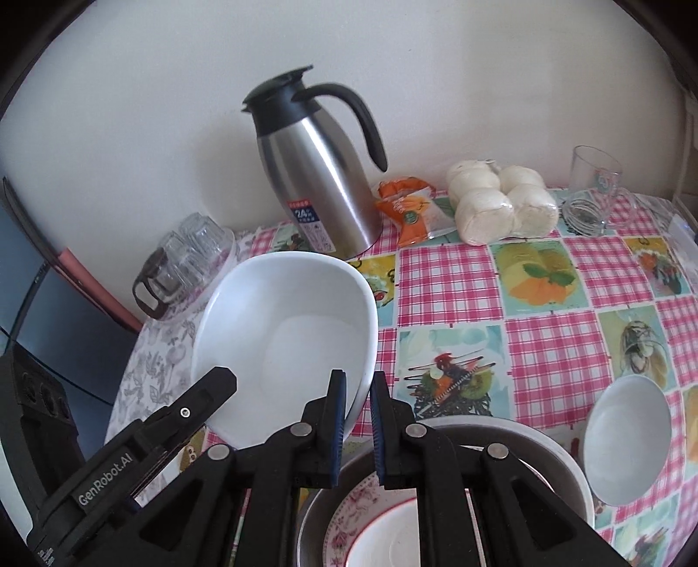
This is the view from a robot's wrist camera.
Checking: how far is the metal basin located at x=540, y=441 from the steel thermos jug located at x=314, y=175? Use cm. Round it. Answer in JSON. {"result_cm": 35}
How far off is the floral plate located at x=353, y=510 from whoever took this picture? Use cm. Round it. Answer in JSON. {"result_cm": 16}
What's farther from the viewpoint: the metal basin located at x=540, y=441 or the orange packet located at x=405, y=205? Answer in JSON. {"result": "orange packet"}
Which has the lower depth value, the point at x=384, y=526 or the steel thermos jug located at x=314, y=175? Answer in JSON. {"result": "point at x=384, y=526"}
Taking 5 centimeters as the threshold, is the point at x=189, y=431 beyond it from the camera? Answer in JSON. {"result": true}
